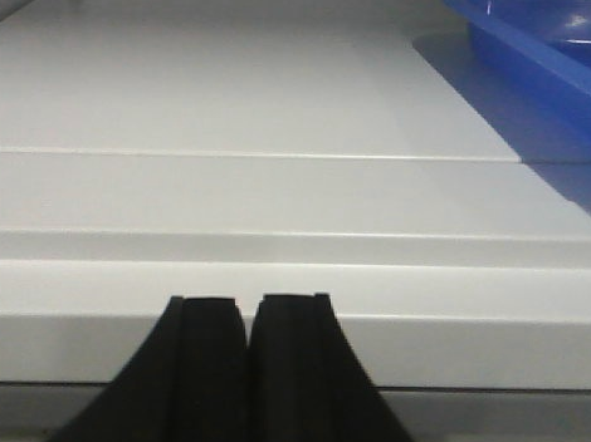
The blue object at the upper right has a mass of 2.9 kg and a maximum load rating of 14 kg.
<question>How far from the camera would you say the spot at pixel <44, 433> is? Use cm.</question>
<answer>About 18.5 centimeters</answer>
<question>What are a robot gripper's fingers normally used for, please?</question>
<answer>Grasping and holding objects</answer>
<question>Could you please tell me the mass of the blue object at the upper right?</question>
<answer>The blue object has a mass of 2.9 kg.</answer>
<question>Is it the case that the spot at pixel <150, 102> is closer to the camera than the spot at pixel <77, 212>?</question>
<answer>No</answer>
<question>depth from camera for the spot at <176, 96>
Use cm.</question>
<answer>About 28.8 centimeters</answer>
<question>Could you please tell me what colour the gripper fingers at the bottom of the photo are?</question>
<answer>Black</answer>
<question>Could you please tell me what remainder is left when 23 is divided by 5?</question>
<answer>The remainder is 3 when 23 is divided by 5.</answer>
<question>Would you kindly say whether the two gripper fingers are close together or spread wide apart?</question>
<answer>Close together</answer>
